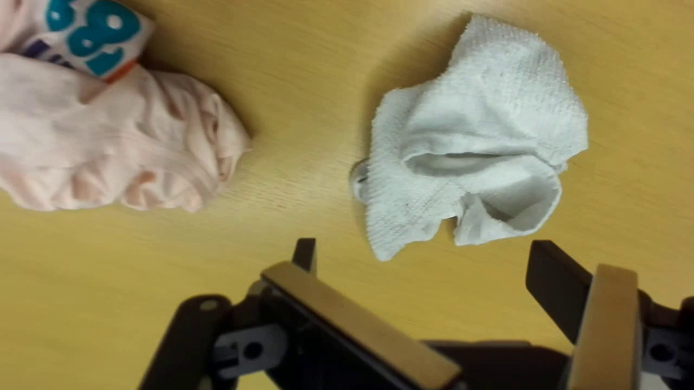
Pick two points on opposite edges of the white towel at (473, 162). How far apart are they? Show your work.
Actual span: about 16.2 cm
Endpoints: (406, 87), (535, 231)
Apparent span = sqrt((535 - 406)^2 + (231 - 87)^2) = 193 px
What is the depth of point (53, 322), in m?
0.480
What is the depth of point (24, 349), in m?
0.509
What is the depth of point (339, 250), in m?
0.414
